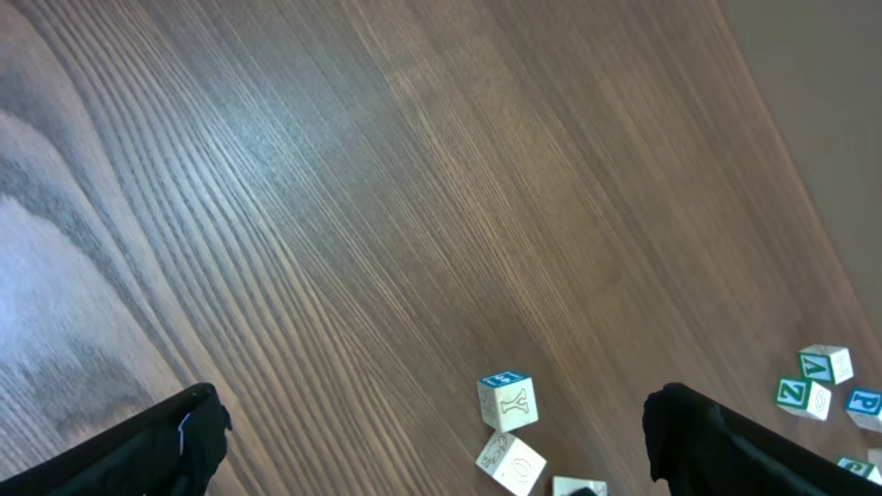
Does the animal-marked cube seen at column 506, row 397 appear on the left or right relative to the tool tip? I'm going with right.
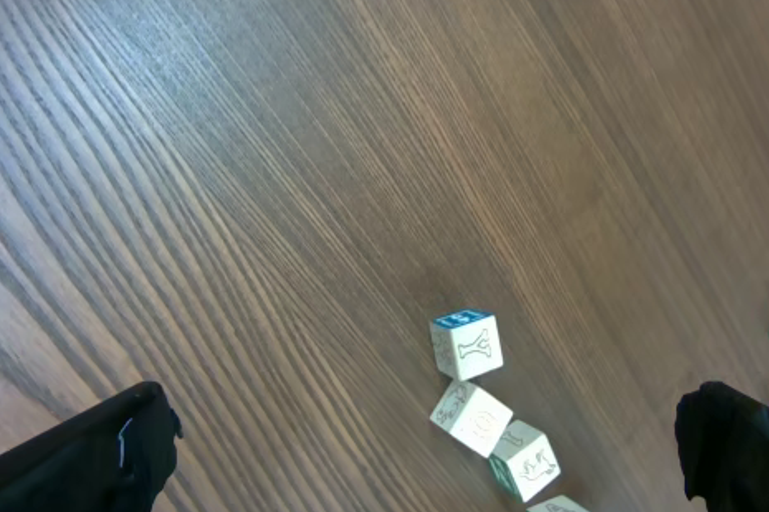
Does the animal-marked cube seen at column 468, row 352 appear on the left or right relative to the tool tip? I'm going with right.
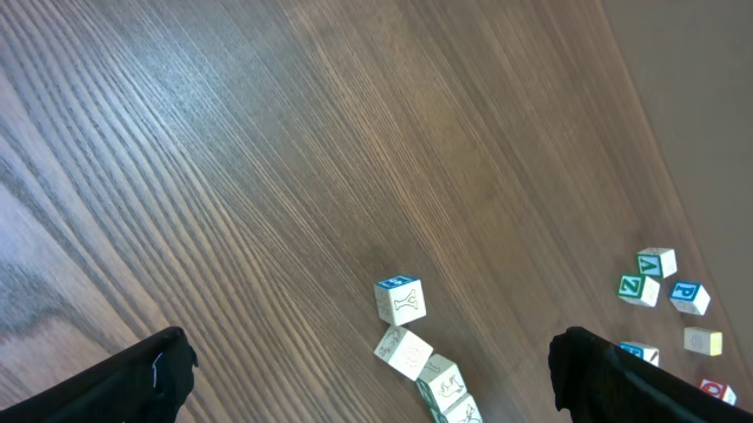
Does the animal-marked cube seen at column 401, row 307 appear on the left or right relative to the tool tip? I'm going with right.
